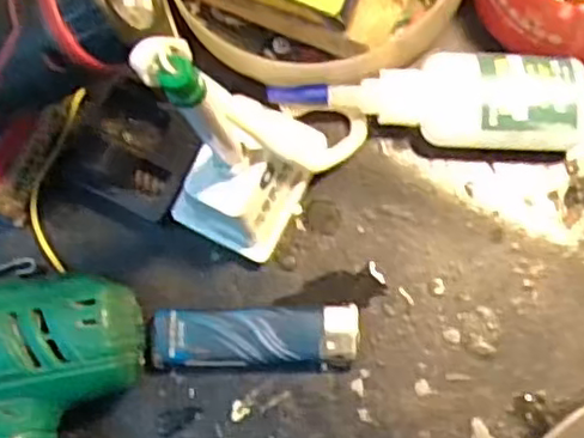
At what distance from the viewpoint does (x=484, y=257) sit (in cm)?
32.0

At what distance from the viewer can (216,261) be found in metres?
0.327

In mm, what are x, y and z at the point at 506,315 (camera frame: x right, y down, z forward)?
(87, 39, 315)

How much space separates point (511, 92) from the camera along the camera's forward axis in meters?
0.306

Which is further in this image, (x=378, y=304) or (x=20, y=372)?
(x=378, y=304)

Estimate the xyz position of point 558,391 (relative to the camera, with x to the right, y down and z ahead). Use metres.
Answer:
(0.106, 0.069, 0.308)

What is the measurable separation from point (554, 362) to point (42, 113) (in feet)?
0.752

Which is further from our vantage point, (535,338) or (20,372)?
(535,338)

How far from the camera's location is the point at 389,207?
1.065 feet

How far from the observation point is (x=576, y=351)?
1.017 feet

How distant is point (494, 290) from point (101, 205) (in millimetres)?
168

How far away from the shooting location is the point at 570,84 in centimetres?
30.6

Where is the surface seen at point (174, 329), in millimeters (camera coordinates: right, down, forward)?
(-47, 44, 312)

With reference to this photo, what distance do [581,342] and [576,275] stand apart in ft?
0.089

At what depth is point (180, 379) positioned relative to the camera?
320 millimetres

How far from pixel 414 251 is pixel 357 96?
68 mm

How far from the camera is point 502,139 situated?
0.309m

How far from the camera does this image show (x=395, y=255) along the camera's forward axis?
32.3 cm

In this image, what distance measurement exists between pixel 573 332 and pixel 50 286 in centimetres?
20.5

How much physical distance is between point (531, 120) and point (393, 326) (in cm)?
9.9

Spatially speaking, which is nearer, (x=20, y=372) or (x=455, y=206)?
(x=20, y=372)
